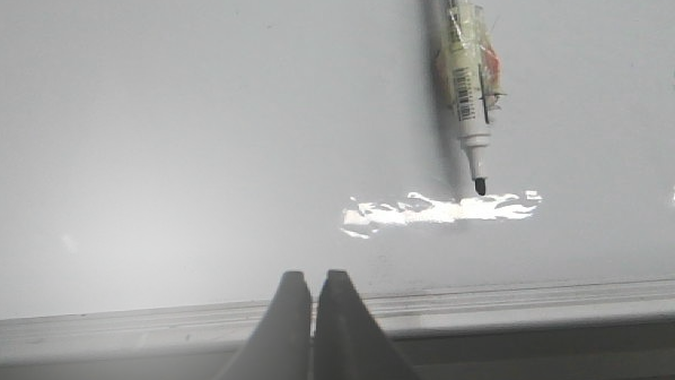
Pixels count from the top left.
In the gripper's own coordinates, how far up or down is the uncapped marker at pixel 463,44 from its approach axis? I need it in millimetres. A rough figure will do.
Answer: Nudge it 29 mm up.
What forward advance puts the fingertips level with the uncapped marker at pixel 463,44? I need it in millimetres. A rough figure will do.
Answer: 154 mm along the approach axis.
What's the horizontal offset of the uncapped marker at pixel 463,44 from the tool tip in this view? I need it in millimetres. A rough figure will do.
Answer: Should be 69 mm to the right.
